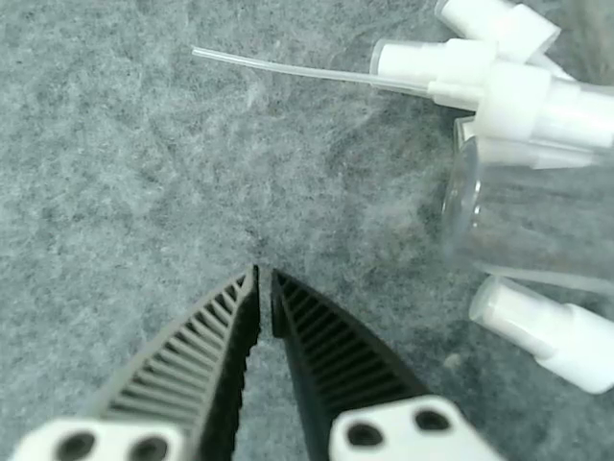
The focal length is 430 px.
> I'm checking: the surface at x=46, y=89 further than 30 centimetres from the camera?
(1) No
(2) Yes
1
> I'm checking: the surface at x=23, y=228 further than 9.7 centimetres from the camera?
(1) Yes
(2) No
1
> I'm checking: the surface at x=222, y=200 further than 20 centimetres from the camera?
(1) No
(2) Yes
1
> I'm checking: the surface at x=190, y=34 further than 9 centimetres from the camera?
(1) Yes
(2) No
1
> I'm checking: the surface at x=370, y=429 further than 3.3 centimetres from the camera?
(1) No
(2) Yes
2
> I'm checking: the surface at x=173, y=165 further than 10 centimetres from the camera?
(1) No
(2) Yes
2
